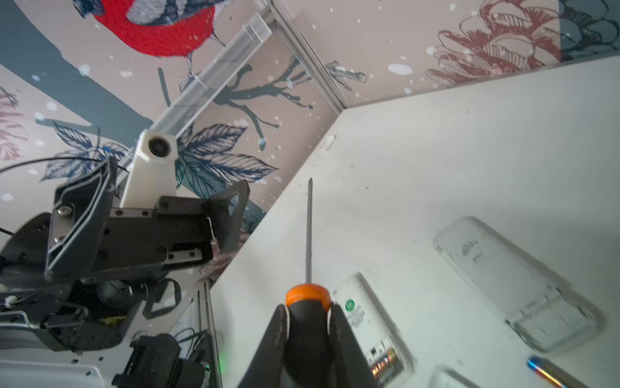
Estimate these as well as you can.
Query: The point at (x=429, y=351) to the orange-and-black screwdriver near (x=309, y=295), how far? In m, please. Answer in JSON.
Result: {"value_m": 0.231}
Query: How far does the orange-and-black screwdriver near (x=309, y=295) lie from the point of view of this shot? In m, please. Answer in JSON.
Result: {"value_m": 0.086}
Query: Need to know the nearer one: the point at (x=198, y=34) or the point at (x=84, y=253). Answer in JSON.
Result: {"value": "point at (x=84, y=253)"}
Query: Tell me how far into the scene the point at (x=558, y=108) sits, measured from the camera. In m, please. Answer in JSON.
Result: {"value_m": 0.286}
